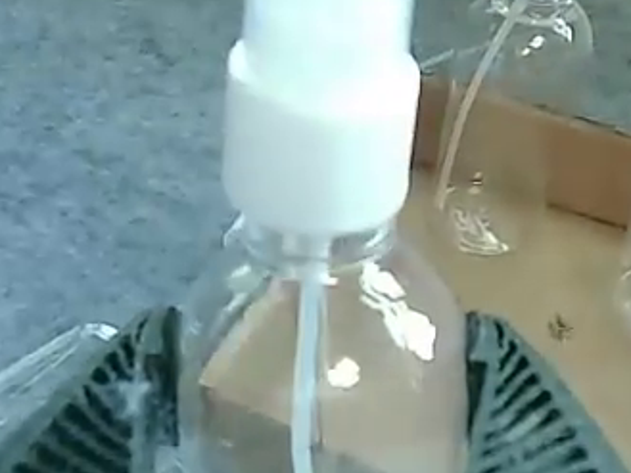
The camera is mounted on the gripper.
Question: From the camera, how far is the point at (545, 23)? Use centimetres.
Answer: 24.2 cm.

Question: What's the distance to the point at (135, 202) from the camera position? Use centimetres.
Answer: 32.1 cm.

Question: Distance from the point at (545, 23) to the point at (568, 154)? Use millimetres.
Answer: 73 mm.

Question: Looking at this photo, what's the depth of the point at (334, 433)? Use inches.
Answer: 4.5 in.

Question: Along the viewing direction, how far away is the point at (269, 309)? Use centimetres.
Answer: 11.1 cm.

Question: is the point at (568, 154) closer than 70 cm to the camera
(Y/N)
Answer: Y.

